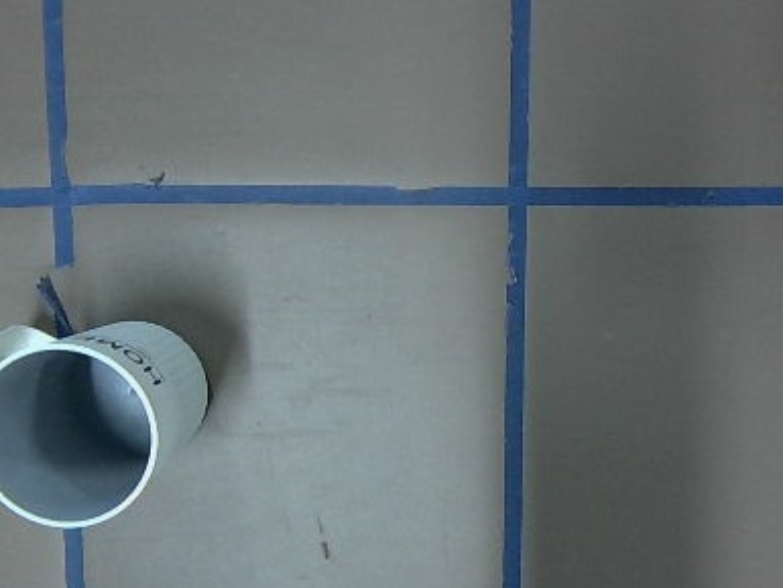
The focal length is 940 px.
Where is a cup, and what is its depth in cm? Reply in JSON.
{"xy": [78, 416], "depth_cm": 50.3}
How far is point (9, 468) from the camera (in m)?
0.430
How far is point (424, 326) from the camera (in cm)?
50.4
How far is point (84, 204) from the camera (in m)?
0.498
